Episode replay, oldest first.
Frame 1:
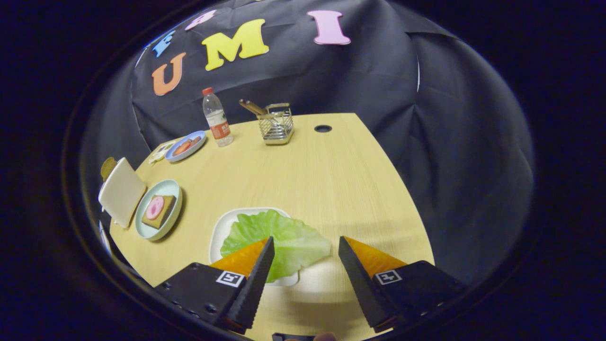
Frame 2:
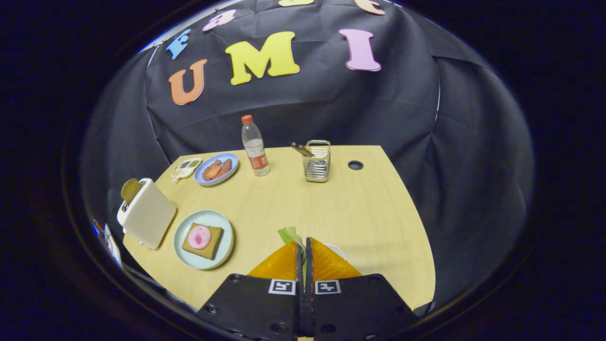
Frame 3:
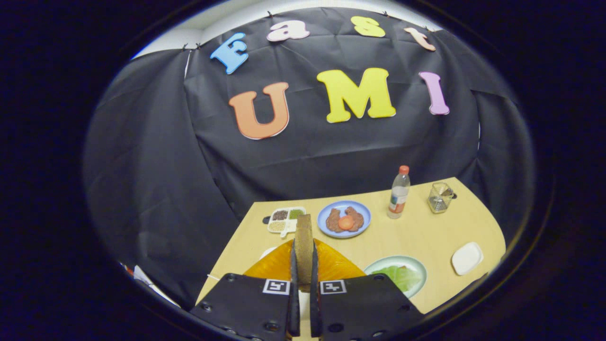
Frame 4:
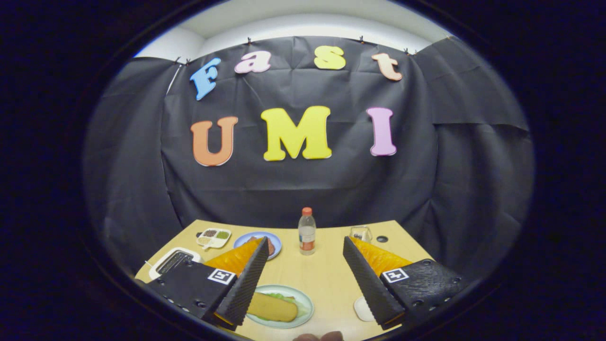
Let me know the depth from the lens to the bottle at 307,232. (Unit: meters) 0.487 m.
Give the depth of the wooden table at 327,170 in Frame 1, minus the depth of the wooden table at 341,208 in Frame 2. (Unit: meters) -0.061 m.
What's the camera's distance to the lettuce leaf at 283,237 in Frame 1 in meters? 0.192 m.
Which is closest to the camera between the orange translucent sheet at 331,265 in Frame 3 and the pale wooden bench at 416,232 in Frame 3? The orange translucent sheet.
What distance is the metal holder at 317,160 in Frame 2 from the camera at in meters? 0.427 m.
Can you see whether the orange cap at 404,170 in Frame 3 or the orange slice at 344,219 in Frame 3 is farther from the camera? The orange slice.
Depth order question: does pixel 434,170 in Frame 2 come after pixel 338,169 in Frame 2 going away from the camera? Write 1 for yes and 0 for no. 1
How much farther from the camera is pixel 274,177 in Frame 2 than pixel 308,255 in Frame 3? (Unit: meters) 0.399 m.
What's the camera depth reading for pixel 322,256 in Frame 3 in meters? 0.104 m.
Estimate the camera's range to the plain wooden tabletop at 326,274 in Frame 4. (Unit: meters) 0.392 m.
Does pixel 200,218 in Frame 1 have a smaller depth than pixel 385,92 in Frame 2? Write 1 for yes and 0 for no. 1
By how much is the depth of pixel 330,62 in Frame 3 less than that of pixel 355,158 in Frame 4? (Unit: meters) 0.245 m.
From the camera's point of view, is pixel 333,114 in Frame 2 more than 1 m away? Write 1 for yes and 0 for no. 0
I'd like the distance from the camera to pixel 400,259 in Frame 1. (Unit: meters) 0.154 m.
